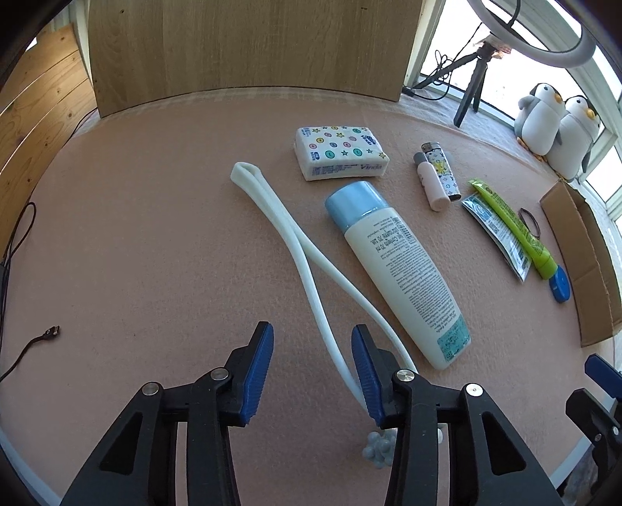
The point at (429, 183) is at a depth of 7.8 inches.
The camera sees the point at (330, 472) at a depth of 4.2 inches.
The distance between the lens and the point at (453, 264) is 7.1 inches.
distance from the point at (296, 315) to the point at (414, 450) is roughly 4.5 inches
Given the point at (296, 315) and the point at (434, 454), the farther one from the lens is the point at (296, 315).
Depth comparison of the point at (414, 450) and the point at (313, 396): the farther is the point at (313, 396).
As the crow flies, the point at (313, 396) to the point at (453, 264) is 6.0 inches.
